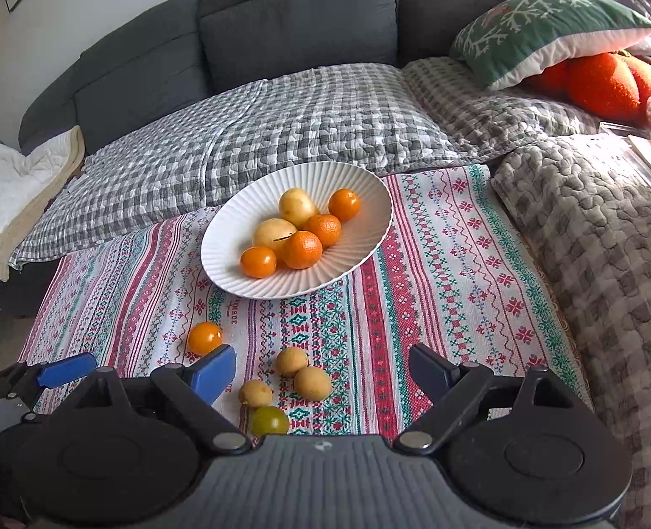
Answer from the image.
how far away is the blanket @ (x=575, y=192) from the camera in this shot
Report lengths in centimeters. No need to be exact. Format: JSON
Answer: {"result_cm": 23}
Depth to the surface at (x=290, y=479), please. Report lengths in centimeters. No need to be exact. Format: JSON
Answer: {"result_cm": 5}
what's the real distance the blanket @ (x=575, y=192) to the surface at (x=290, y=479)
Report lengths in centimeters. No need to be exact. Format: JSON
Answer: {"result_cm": 33}
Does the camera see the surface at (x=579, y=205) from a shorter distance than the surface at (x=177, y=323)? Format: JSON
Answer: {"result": true}
